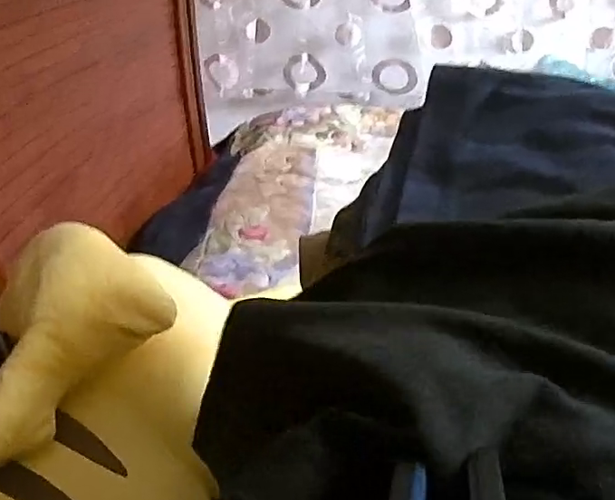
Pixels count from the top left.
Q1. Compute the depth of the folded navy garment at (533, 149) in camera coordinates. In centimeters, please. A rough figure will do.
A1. Its depth is about 24 cm.

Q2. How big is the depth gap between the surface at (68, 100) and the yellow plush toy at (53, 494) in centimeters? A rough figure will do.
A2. The surface at (68, 100) sits 40 cm further back.

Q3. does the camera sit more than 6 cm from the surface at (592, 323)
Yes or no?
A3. Yes.

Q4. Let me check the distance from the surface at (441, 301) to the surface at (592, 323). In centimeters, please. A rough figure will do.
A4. ~5 cm

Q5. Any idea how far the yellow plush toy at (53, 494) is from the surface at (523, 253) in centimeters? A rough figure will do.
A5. Around 30 cm.

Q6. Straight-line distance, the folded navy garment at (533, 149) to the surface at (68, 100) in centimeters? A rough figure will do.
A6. I'd say 66 cm.

